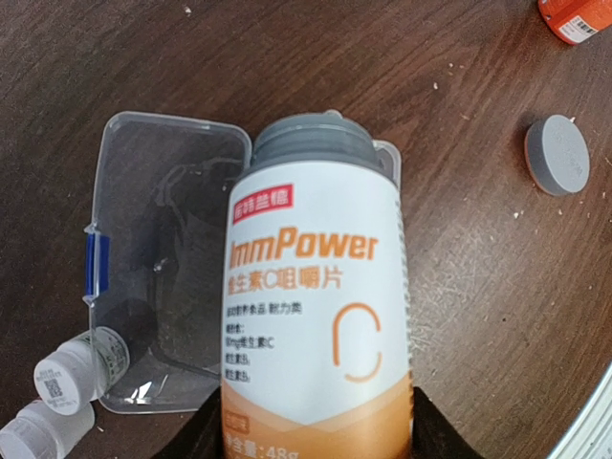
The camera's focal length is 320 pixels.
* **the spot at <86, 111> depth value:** 14 centimeters
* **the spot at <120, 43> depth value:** 14 centimeters
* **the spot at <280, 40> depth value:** 15 centimeters
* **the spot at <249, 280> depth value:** 7 centimeters
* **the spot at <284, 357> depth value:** 6 centimeters
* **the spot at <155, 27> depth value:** 14 centimeters
